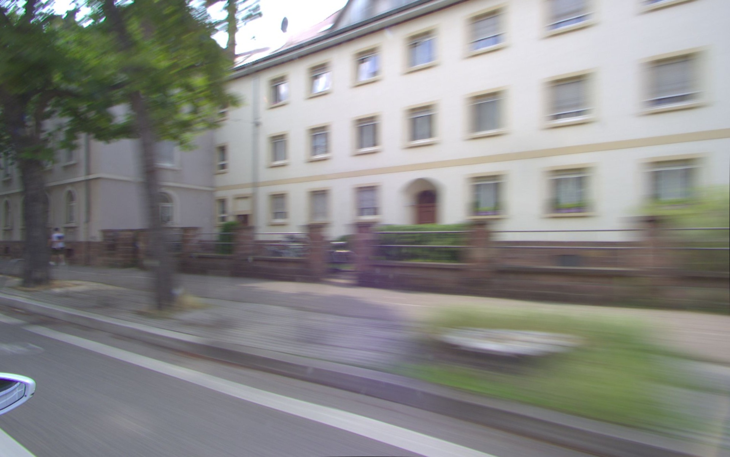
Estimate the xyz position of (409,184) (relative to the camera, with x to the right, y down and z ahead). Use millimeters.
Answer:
(1849, -2050, 15746)

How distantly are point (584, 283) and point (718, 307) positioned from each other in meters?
1.90

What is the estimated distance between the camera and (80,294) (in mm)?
9274

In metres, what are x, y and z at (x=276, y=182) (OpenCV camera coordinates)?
(-4.70, -2.68, 19.72)

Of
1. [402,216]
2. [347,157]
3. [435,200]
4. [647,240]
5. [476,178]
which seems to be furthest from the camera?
[435,200]

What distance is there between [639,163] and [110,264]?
2093 cm

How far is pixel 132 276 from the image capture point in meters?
12.4

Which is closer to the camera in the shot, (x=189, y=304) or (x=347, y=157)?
(x=189, y=304)

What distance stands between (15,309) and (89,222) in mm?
11338

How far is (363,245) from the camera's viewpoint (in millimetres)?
9751

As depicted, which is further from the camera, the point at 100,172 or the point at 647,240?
the point at 100,172

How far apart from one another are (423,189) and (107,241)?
14506 mm

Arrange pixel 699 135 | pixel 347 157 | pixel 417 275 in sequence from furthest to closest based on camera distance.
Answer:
1. pixel 347 157
2. pixel 699 135
3. pixel 417 275

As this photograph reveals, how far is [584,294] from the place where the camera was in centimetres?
712

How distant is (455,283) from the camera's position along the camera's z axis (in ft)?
27.6

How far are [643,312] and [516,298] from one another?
6.97 ft

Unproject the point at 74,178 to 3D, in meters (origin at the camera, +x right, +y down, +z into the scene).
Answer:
(-14.63, -2.76, 18.77)

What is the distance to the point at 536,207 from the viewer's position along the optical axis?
515 inches

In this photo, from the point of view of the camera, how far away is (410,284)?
898 centimetres

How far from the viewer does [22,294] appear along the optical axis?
9.17 meters

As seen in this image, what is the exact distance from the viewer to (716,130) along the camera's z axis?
10611mm

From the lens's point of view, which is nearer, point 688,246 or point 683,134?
point 688,246

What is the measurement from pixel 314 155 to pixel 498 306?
13745mm
